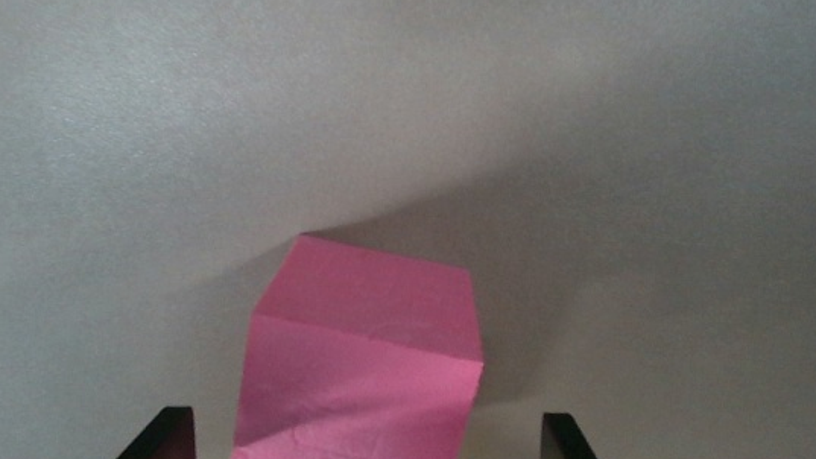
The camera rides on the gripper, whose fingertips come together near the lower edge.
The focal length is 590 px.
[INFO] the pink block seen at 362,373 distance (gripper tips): 2.7 cm.
